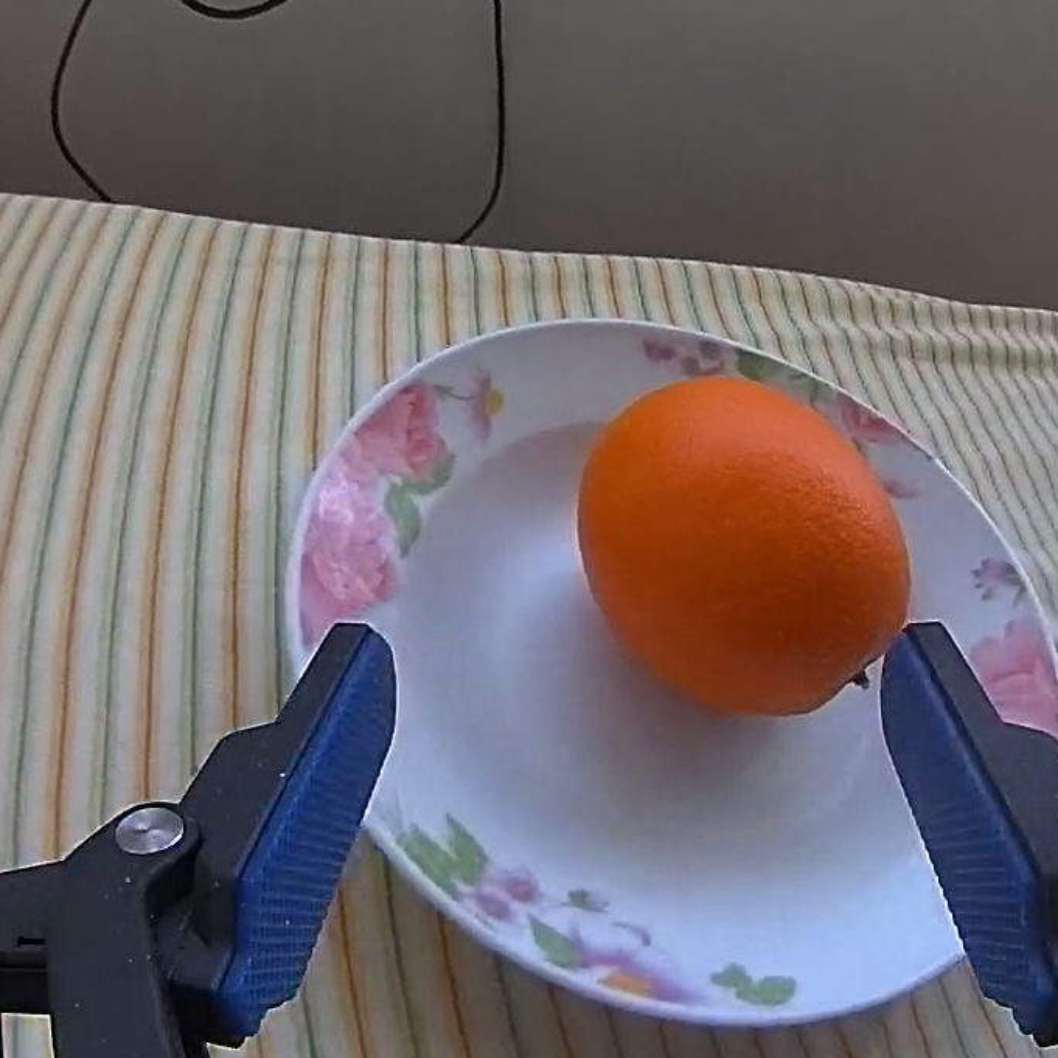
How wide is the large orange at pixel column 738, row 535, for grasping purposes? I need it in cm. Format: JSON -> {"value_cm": 7.1}
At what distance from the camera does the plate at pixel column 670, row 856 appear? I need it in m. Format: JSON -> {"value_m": 0.175}
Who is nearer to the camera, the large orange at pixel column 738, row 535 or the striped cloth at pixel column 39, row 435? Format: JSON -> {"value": "large orange"}
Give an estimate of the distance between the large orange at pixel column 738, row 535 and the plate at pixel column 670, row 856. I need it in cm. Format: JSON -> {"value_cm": 6.7}
